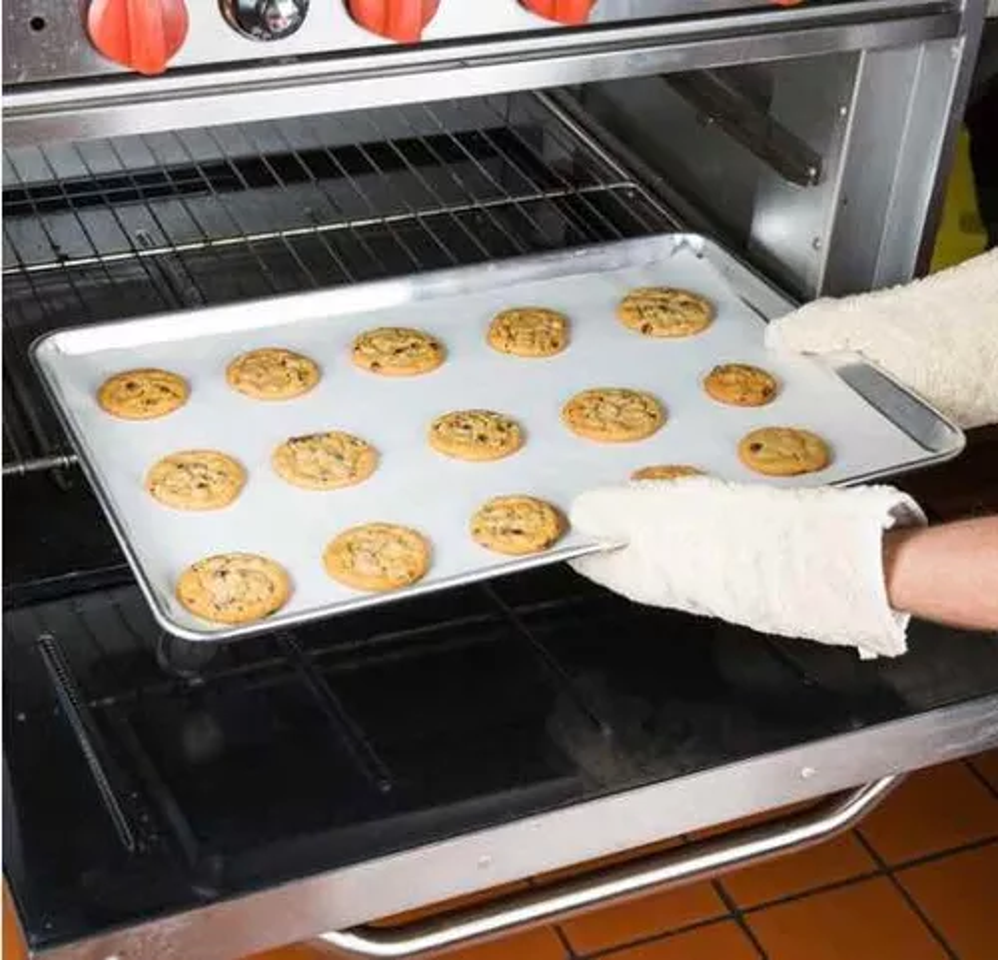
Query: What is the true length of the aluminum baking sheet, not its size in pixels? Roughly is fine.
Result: 0.7 metres
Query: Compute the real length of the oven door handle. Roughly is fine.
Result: 0.4 metres
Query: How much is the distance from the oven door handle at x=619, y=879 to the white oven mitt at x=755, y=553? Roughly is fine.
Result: 0.3 metres
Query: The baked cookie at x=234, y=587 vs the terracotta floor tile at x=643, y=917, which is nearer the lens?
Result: The baked cookie
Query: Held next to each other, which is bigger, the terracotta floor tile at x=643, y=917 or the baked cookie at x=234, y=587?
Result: The terracotta floor tile
